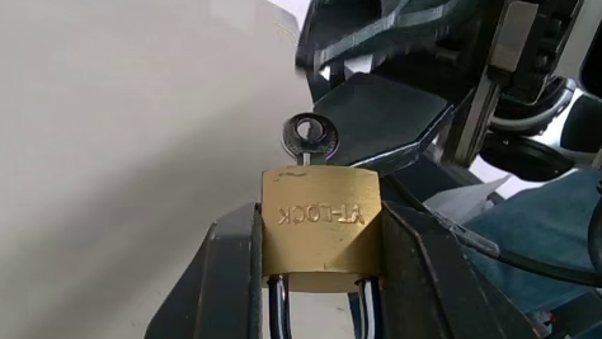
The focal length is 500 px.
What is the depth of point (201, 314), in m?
0.069
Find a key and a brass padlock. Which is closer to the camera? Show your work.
Key: at (310, 136), depth: about 11.6 cm
Brass padlock: at (320, 239), depth: about 9.5 cm
Compare the depths: 9.5 < 11.6
Closer: brass padlock
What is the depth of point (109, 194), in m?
0.279
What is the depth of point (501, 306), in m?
0.067
